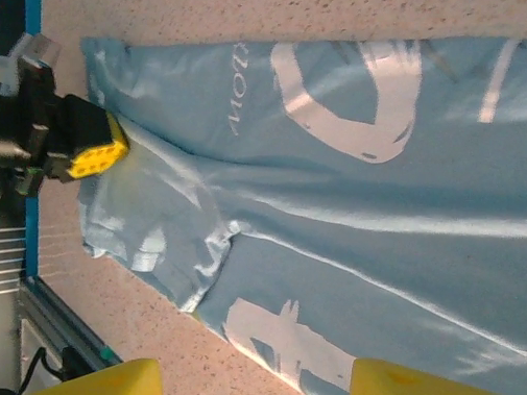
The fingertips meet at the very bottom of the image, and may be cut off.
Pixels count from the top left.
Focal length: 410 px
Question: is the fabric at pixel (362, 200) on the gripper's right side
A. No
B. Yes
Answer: B

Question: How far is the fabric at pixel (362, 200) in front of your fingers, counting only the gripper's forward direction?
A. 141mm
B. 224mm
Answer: A

